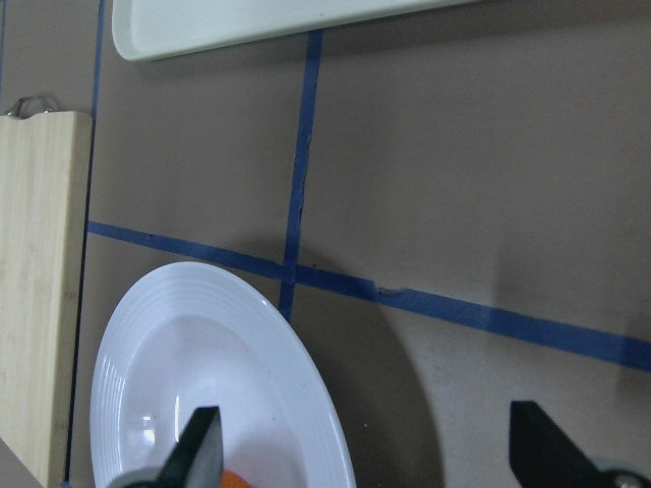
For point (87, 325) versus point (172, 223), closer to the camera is point (172, 223).
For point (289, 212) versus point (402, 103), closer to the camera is point (402, 103).
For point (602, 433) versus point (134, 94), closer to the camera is point (602, 433).
